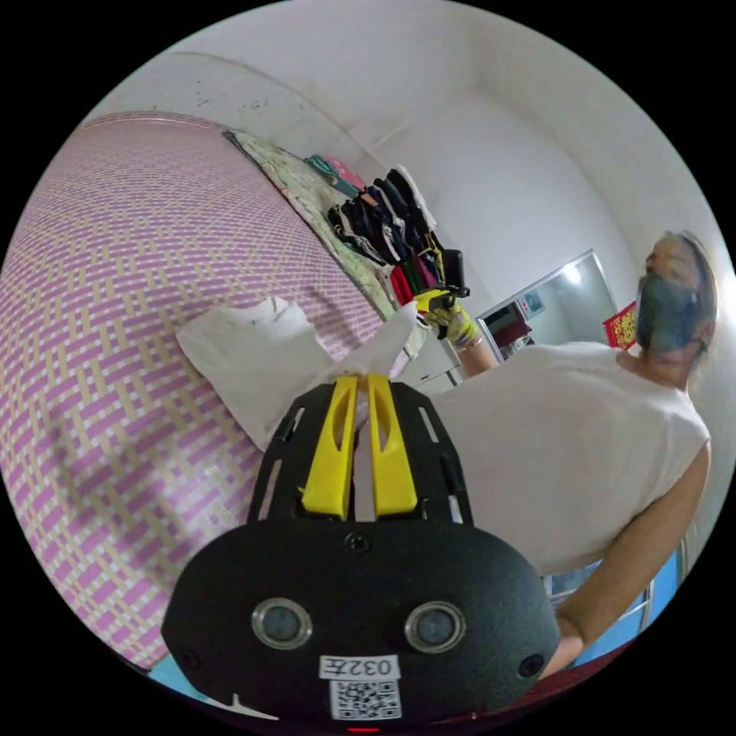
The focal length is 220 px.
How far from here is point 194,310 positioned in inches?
12.06

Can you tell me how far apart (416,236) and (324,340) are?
37.18 inches

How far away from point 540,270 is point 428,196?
1283mm

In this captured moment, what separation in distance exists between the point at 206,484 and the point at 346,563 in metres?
0.29

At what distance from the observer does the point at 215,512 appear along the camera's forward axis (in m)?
0.21

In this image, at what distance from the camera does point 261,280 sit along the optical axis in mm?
471

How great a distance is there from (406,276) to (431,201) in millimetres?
1538

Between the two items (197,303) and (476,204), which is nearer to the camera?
(197,303)

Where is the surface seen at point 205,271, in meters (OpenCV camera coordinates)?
(-0.354, -0.223, 0.352)

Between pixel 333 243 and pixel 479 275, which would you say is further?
pixel 479 275

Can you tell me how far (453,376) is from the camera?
1.88m

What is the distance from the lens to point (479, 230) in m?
1.58

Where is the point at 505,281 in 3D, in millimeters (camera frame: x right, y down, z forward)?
(1285, -878, 1677)

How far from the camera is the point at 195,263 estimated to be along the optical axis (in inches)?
13.26

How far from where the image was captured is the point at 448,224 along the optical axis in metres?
1.68

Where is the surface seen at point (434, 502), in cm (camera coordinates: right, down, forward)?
(2.1, 4.1, 6.1)

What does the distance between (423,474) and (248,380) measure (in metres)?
0.36

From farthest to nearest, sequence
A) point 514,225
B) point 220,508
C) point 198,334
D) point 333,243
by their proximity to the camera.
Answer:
point 514,225, point 333,243, point 198,334, point 220,508

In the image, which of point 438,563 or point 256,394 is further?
point 256,394

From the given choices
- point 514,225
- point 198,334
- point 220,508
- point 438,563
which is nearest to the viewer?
point 438,563

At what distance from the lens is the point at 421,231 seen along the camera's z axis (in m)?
1.04

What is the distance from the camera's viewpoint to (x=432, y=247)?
1.22 m

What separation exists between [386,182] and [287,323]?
3.057 feet
